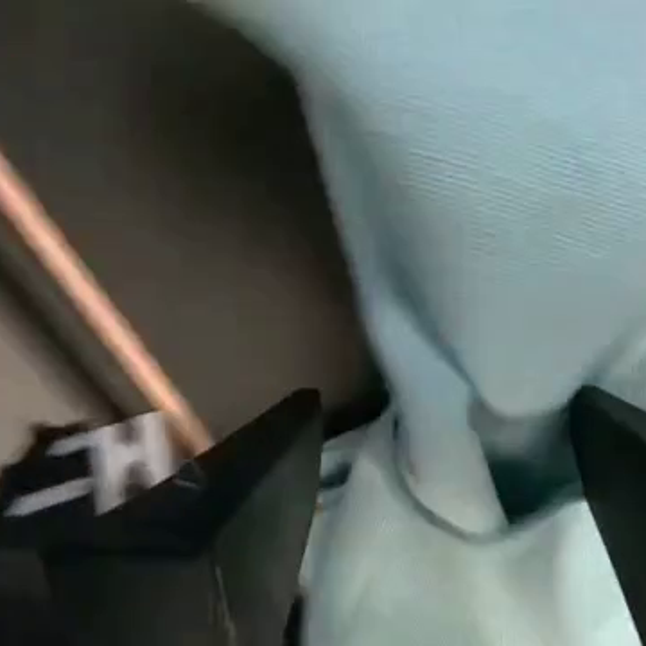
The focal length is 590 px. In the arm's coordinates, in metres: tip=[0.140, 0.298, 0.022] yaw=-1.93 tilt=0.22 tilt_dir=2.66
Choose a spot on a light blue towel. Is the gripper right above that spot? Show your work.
Light blue towel: at (463, 431)
Spot straight below the gripper: (464, 421)
Error right in the image ≈ 0.000 m
Error up in the image ≈ 0.000 m
Image right, in the arm's axes = (cos(yaw), sin(yaw)) = (cos(-1.93), sin(-1.93)) = (-0.352, -0.936)
Image up, in the arm's axes = (-sin(yaw), cos(yaw)) = (0.936, -0.352)
Move = error right * image right + error up * image up = 0.000 * (-0.352, -0.936) + 0.000 * (0.936, -0.352) = (0.000, 0.000) m
Target = tip + move = (0.140, 0.298) + (0.000, 0.000) = (0.140, 0.298) m
Distance to move = sqrt(0.000^2 + 0.000^2) = 0.000 m
Lined up (within 0.02 m)? 0.000 < 0.02, so yes
